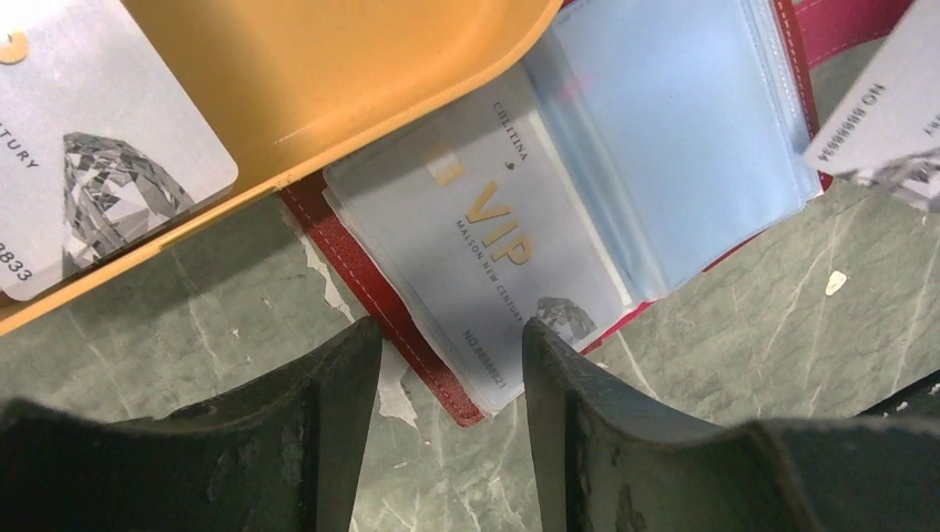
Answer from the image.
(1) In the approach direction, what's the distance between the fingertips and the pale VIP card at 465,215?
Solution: ~1.9 centimetres
